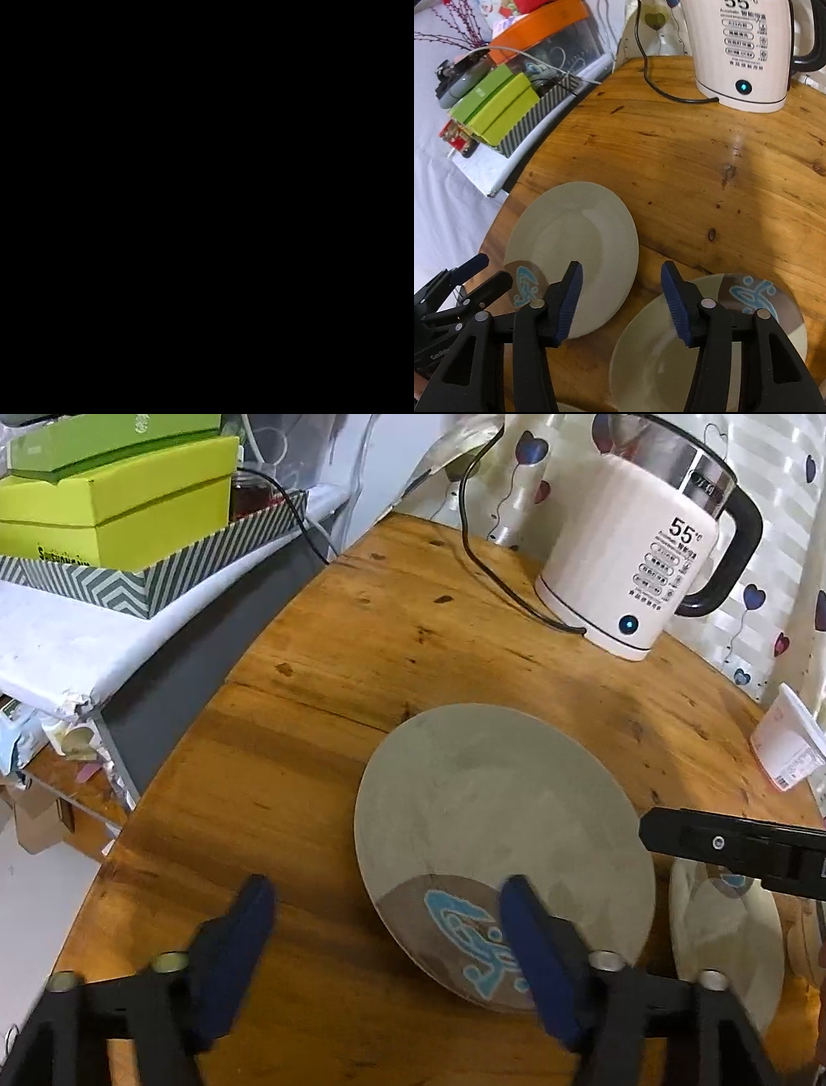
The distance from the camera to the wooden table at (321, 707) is 20.0cm.
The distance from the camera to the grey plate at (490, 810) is 17.6cm.
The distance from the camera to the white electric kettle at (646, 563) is 28.0cm.
